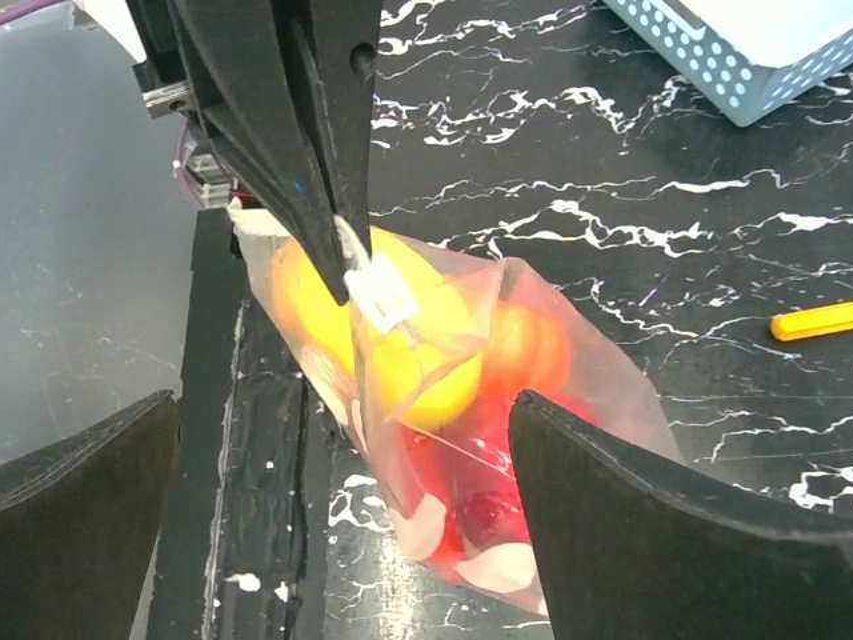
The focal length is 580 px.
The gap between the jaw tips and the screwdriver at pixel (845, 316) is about 15.3 in.
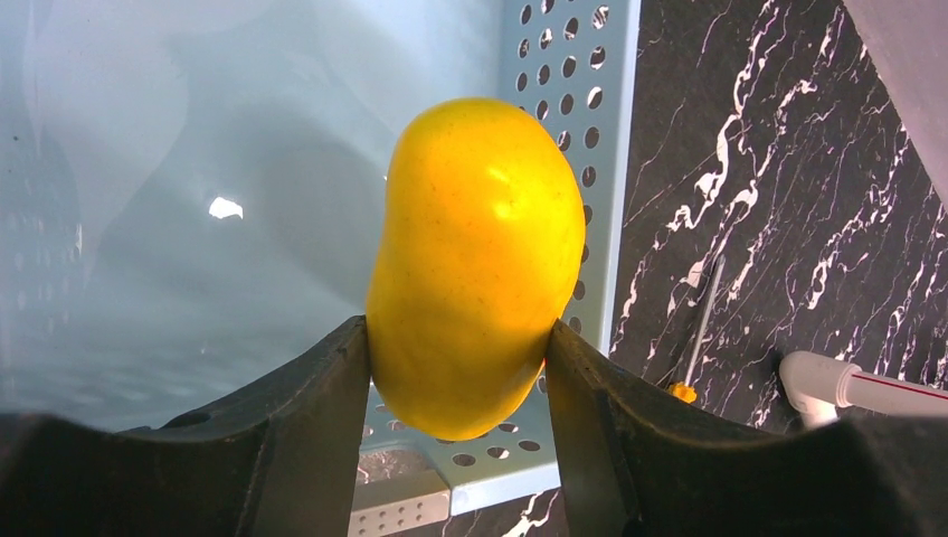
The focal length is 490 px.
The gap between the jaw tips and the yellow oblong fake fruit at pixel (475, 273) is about 1.6 in.
